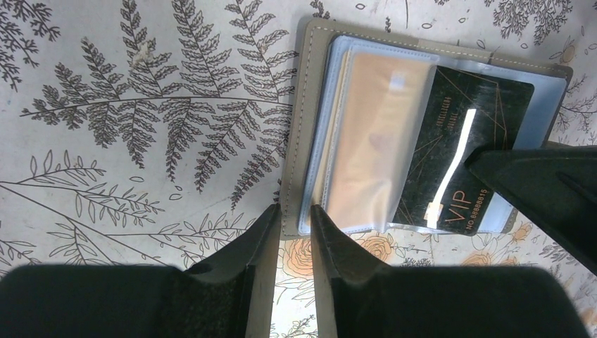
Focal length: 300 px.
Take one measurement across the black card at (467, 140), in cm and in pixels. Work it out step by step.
Physical size ≈ 8.8 cm
Edges: (442, 229), (486, 76)
Size in pixels = sqrt((486 - 442)^2 + (229 - 76)^2) = 159 px
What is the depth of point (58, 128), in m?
0.11
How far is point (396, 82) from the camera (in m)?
0.14
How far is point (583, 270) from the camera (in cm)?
30.9
